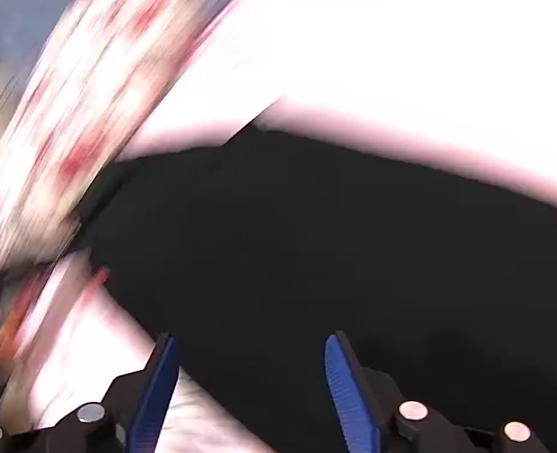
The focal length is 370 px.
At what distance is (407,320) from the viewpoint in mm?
183

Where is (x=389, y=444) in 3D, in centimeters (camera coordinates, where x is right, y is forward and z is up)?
(2.7, 7.3, -5.0)

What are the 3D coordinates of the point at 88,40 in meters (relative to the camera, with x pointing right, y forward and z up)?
(-0.347, 0.559, 0.357)

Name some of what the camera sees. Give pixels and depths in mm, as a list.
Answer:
- pants [409,266]: 200 mm

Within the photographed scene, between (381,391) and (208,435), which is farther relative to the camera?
(208,435)

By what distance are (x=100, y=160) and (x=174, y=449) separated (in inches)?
17.92

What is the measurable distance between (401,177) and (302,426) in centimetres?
16.6

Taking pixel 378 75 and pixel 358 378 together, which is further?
pixel 378 75

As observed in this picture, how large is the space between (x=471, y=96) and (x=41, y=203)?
1.844 ft

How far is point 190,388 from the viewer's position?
9.18 inches

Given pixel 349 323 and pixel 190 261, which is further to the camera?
pixel 190 261

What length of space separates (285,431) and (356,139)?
210mm

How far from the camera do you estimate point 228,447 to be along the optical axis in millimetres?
191

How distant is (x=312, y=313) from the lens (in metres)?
0.216

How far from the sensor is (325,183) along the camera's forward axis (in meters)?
0.265

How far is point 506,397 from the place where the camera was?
0.134 meters

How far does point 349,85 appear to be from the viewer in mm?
310

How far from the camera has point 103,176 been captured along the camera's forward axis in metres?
0.464
